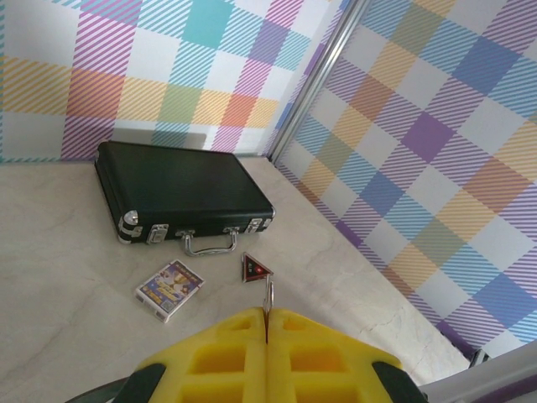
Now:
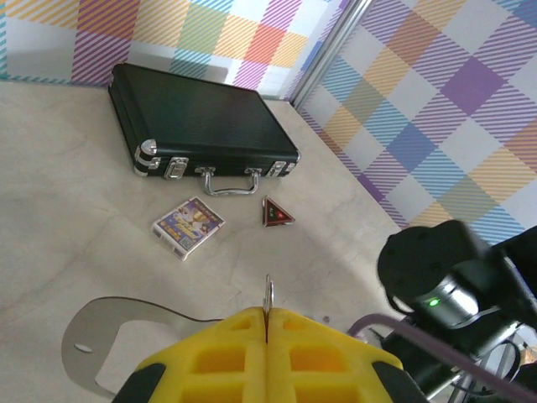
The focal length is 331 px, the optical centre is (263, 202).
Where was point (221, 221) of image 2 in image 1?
[201, 281]
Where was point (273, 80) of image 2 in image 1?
[249, 139]
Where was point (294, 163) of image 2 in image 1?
[270, 218]
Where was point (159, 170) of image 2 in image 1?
[141, 237]
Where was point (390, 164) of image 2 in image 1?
[364, 210]
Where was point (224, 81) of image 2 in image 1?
[203, 145]
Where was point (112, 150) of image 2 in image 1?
[98, 221]
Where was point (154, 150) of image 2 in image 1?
[136, 220]
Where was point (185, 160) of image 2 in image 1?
[166, 226]
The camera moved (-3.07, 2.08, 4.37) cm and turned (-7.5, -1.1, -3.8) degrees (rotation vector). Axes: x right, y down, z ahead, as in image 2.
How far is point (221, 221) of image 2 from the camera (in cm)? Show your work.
Match in image 1: (201, 281)
Lens distortion: small
Without the rotation = (201, 281) rotated by (7.5, 1.1, 3.8) degrees = (205, 232)
Disparity in x = 205 - 221 = -16 px
Pixels from centre = 205 - 263 = -58 px
Depth = (focal length * move right - pixels from centre * move ahead) / disparity = (331 * (-3.07) - (-58) * 4.37) / (-16) = (-1016.17 - (-253.46)) / (-16) = -762.71 / (-16) = 47.7 cm
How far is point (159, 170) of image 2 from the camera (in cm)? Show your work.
Match in image 1: (141, 237)
Lens distortion: small
Without the rotation = (141, 237) rotated by (7.5, 1.1, 3.8) degrees = (148, 186)
Disparity in y = 186 - 170 = 16 px
Pixels from centre = 186 - 202 = -16 px
Depth = (focal length * move down - pixels from centre * move ahead) / disparity = (331 * 2.08 - (-16) * 4.37) / 16 = (688.48 - (-69.92)) / 16 = 758.4 / 16 = 47.4 cm
